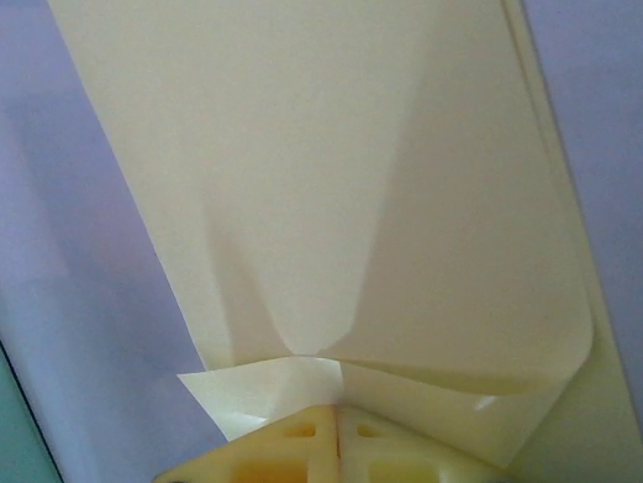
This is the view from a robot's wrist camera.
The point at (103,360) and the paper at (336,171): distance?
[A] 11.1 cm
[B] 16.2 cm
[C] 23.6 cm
[B]
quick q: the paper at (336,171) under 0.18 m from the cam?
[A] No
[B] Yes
[B]
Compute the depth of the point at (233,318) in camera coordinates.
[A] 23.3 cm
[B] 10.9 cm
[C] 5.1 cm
[B]
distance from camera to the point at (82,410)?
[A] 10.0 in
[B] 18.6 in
[A]
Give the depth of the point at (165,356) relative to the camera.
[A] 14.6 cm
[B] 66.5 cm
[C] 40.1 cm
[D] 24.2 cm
[A]
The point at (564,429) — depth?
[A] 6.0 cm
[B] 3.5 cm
[A]
